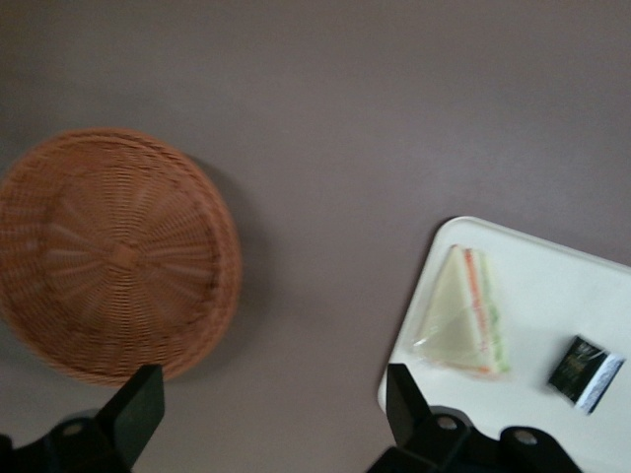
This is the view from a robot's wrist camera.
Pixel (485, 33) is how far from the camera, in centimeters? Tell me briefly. Looking through the camera, pixel (485, 33) is about 42.9cm away.
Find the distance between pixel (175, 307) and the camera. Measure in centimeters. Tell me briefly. In camera coordinates, pixel (175, 307) has a depth of 47.0cm.
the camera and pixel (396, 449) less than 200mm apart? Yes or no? Yes
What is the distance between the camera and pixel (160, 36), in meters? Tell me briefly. The z-distance from the camera to pixel (160, 36) is 0.441m.
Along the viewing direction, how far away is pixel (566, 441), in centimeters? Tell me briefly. Pixel (566, 441) is at a depth of 48.3cm.
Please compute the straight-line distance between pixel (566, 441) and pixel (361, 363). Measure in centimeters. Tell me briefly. The vector from pixel (566, 441) to pixel (361, 363) has a length of 27.9cm.
